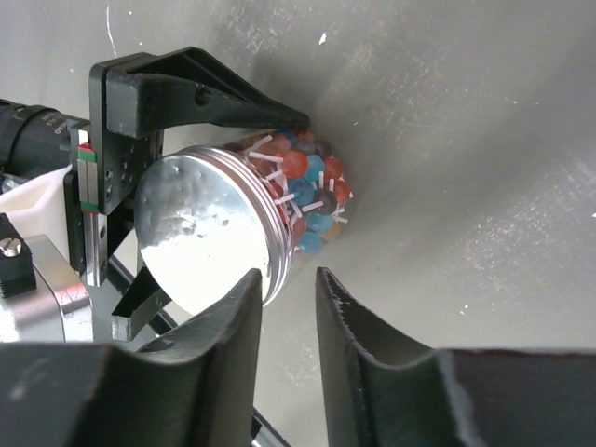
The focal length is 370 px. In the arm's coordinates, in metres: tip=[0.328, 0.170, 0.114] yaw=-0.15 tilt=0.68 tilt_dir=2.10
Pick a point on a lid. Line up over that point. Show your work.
Lid: at (209, 223)
Spot straight below the gripper: (361, 208)
Gap right in the picture ≈ -0.040 m
Gap up in the picture ≈ 0.015 m (measured in the arm's xy plane; from this camera angle, the point appears below the landing spot)
Picture right, in the arm's axes = (cos(yaw), sin(yaw)) = (cos(-0.15), sin(-0.15)) = (0.989, -0.149)
Picture up, in the arm's axes = (-sin(yaw), cos(yaw)) = (0.149, 0.989)
Move = gap right × picture right + gap up × picture up = -0.040 × (0.989, -0.149) + 0.015 × (0.149, 0.989) = (-0.037, 0.021) m
New position = tip + move = (0.328, 0.170) + (-0.037, 0.021) = (0.291, 0.191) m
Distance to move = √((-0.037)² + 0.021²) = 0.043 m
Lined up before moving (within 0.02 m)? 0.043 ≥ 0.02, so no
